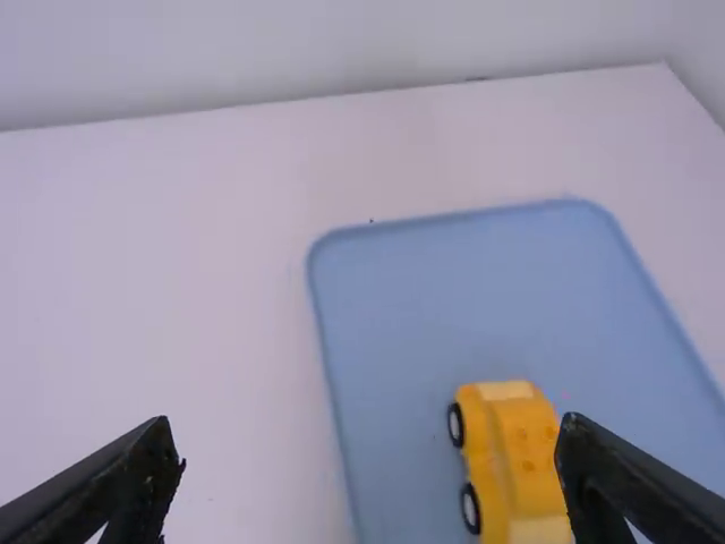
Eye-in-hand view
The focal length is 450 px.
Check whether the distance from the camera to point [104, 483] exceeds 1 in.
yes

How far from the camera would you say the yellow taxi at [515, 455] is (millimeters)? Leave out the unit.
232

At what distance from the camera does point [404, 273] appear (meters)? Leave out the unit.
0.351

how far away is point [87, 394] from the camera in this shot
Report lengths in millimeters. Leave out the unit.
294

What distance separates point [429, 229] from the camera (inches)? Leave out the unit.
14.7

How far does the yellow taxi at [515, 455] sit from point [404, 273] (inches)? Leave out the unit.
6.3

